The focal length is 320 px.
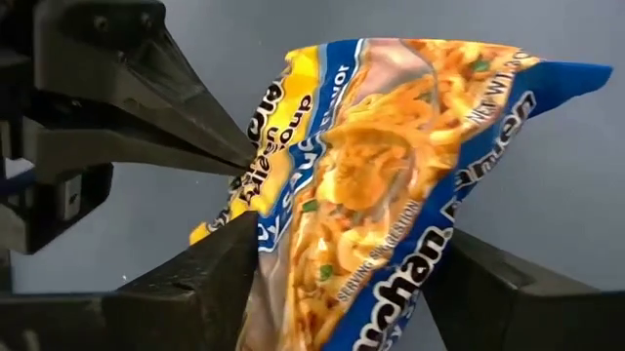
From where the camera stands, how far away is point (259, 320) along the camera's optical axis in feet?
0.291

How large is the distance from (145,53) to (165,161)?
0.046 m

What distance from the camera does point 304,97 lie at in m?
0.127

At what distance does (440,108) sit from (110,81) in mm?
118

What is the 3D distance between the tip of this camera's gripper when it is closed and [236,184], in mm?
56

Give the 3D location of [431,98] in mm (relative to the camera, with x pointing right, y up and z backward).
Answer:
(34, 21, -89)

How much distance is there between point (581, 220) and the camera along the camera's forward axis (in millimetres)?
102

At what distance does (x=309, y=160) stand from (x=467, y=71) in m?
0.053

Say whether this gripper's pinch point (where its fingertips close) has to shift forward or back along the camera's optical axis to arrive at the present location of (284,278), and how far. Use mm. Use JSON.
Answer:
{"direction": "back", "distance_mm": 22}

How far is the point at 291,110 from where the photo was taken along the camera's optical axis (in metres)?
0.130

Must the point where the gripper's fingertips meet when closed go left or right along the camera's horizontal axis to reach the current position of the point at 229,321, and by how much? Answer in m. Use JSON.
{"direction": "left", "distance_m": 0.030}

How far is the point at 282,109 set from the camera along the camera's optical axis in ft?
0.441

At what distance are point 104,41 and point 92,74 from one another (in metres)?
0.013

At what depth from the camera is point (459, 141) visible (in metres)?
0.079

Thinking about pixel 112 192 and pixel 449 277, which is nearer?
pixel 449 277

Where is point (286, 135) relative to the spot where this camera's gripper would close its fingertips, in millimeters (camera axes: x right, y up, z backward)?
(-20, 34, -19)

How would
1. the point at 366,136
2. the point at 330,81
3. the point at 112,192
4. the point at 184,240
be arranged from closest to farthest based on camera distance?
the point at 366,136
the point at 330,81
the point at 184,240
the point at 112,192

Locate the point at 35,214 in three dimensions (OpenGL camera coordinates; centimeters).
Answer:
(-12.8, -1.9, -14.7)

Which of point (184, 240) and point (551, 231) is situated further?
point (184, 240)

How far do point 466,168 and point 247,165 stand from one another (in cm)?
8.9

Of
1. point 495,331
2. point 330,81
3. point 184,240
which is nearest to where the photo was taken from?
point 495,331

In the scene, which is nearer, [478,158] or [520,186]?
[478,158]

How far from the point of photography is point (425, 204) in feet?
0.260

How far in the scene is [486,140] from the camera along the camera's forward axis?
8.0 cm

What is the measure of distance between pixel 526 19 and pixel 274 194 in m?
0.122

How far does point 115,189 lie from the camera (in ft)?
0.743

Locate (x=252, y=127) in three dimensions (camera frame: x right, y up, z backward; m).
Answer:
(-0.026, 0.021, -0.146)
